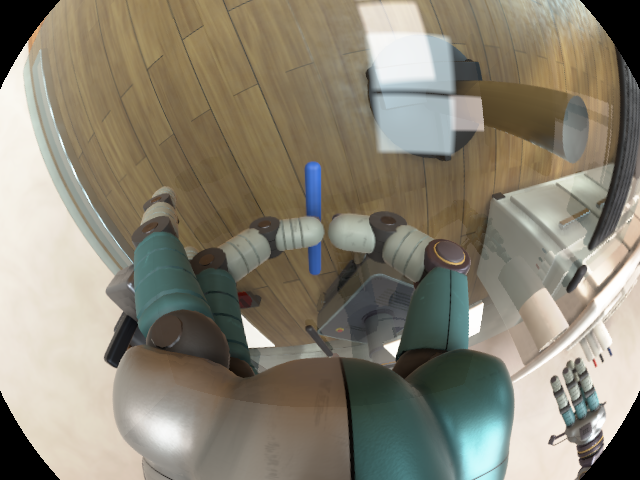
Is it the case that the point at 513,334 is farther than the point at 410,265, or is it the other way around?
the point at 513,334

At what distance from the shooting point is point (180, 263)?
7.9 centimetres

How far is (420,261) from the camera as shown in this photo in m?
0.131

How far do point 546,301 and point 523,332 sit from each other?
0.857 metres

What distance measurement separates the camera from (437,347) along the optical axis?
74 millimetres

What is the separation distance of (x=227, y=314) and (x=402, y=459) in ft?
0.333

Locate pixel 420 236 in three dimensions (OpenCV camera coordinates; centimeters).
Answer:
(7.2, -0.2, 14.1)

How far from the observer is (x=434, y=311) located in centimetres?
9.0

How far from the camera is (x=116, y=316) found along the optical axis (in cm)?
118.9

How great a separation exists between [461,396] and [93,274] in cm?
224.1

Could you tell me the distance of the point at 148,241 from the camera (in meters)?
0.084

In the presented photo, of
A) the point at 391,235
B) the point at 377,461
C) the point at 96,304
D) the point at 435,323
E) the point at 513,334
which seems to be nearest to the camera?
the point at 377,461

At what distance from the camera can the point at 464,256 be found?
0.389 ft

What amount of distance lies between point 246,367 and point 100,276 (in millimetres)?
2174

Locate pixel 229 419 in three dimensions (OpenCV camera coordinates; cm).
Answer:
(-1.8, 3.7, 3.0)

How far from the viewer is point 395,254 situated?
0.478 feet

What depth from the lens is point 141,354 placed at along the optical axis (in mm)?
36

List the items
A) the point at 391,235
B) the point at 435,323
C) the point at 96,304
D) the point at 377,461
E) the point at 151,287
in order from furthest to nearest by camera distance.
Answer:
the point at 96,304
the point at 391,235
the point at 435,323
the point at 151,287
the point at 377,461

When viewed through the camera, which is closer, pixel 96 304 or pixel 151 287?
pixel 151 287

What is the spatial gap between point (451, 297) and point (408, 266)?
0.046 meters

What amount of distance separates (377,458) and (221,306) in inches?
4.02

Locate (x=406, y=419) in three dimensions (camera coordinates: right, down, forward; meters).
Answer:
(0.016, 0.033, 0.027)
